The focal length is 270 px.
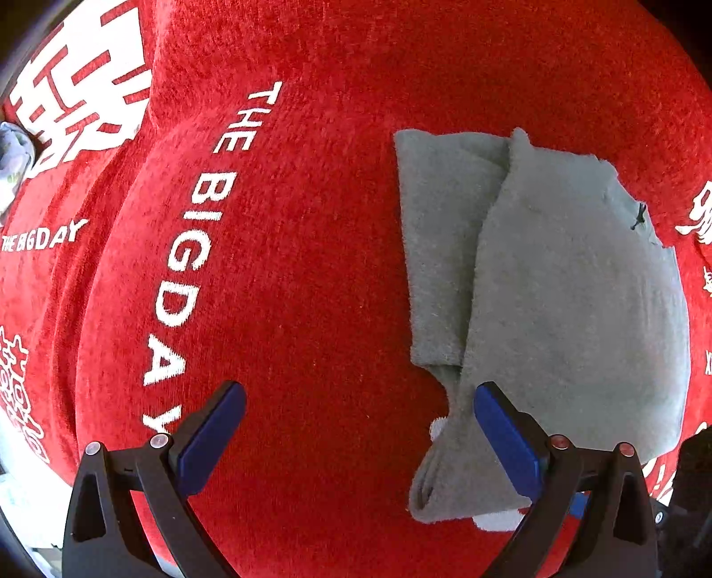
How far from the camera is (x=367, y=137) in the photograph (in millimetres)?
166

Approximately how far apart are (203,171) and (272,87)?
97 mm

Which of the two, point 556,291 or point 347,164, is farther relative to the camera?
point 347,164

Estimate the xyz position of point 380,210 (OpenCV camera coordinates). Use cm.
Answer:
(1.3, -5.3, 15.4)

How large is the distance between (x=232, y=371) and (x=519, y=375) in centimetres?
14.4

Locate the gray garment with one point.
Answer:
(556, 311)

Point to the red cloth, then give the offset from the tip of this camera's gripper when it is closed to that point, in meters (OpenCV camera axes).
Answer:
(289,267), offset (-0.036, -0.053, 0.012)

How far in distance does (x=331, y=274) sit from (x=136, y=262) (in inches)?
5.41

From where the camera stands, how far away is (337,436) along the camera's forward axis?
127 millimetres

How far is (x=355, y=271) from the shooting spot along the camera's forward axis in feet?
0.474

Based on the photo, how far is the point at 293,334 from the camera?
135mm

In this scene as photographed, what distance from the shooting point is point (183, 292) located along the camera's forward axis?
137 millimetres

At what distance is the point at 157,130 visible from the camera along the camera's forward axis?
0.176 m

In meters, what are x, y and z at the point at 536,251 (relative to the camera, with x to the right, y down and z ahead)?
(0.097, -0.026, 0.124)

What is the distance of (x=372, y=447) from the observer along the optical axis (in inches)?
4.99

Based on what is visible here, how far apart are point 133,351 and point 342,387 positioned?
0.135 meters

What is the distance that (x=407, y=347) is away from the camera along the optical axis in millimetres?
138
